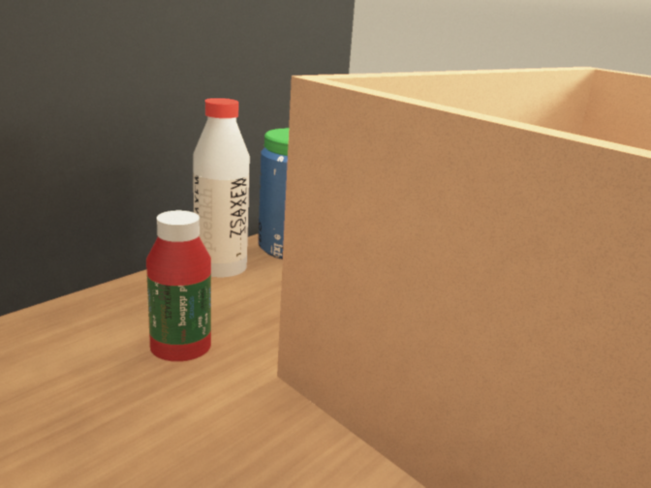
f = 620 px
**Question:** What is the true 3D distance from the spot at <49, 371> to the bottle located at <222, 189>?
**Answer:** About 21.9 centimeters

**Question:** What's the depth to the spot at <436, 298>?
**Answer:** About 33.1 centimeters

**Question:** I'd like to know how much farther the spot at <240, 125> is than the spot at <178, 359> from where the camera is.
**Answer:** About 35.1 centimeters

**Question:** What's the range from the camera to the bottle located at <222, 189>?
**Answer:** About 58.2 centimeters

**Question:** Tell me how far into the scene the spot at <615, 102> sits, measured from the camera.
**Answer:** About 61.1 centimeters

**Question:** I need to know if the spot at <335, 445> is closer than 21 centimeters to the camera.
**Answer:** No

